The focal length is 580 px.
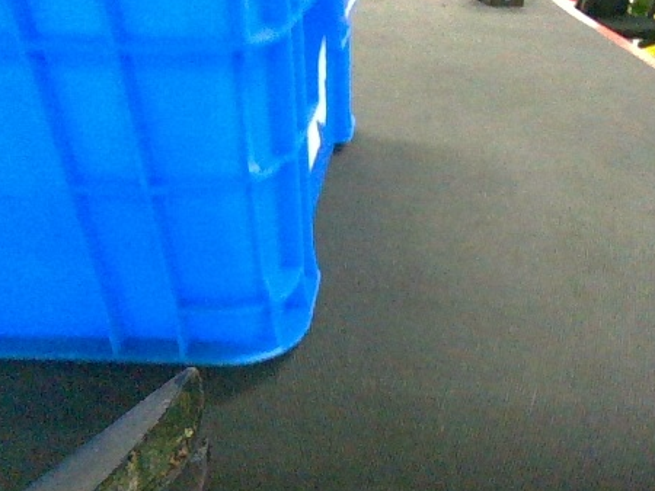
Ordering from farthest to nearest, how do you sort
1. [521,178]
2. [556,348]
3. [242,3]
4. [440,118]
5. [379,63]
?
[379,63] → [440,118] → [521,178] → [556,348] → [242,3]

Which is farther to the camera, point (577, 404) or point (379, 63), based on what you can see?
point (379, 63)

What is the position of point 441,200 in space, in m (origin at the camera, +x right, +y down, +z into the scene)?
(0.082, -0.032, 0.409)

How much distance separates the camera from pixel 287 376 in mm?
262

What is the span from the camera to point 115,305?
0.828ft

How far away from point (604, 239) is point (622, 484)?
0.591 ft

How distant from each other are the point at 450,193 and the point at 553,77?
0.40m

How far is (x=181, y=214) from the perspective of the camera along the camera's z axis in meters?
0.23

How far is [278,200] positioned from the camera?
0.24m

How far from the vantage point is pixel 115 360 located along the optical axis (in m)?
0.27

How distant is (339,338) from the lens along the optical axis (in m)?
0.28

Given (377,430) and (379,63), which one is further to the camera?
(379,63)

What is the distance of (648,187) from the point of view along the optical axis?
0.42 meters

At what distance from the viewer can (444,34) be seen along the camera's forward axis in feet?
3.11

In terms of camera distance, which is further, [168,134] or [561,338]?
[561,338]

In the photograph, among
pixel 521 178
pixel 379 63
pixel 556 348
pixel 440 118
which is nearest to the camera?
pixel 556 348

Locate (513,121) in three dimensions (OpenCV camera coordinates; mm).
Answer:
(187, -125, 570)

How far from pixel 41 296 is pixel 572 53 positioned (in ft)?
2.69

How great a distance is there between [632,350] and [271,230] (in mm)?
179

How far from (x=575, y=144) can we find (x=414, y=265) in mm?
265

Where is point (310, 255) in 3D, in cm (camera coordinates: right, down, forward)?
(-0.8, 0.5, 28.9)

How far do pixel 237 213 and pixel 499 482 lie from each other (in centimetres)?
14.6

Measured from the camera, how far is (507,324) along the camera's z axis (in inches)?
11.26
